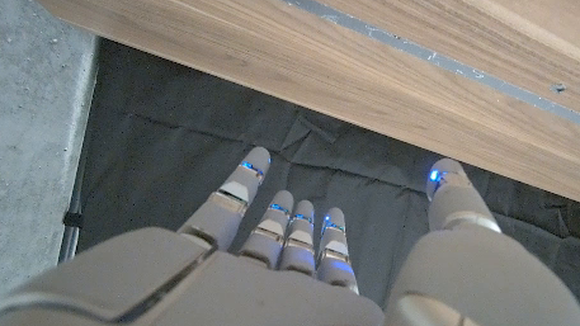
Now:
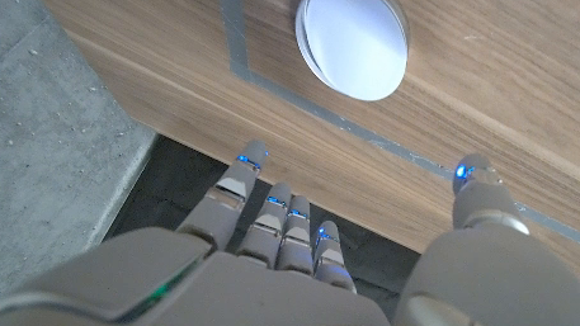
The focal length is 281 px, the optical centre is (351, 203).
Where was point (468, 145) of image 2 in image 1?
[421, 8]
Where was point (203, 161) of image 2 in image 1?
[155, 63]
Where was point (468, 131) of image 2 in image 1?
out of view
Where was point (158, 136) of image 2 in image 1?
[98, 39]
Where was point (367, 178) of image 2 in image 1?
[328, 61]
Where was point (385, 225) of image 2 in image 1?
[356, 112]
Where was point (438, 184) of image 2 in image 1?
[399, 59]
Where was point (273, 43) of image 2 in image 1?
out of view
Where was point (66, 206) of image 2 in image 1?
[26, 128]
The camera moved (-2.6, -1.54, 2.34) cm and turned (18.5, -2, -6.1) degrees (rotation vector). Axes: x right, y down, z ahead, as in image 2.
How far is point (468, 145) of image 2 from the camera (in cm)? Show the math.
Match in image 1: (421, 8)
Lens distortion: small, but non-square pixels can throw off triangulation
Estimated depth ≈ 26.5 cm
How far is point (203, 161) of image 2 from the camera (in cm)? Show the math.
Match in image 1: (155, 63)
Lens distortion: small, but non-square pixels can throw off triangulation
Estimated depth ≈ 58.8 cm
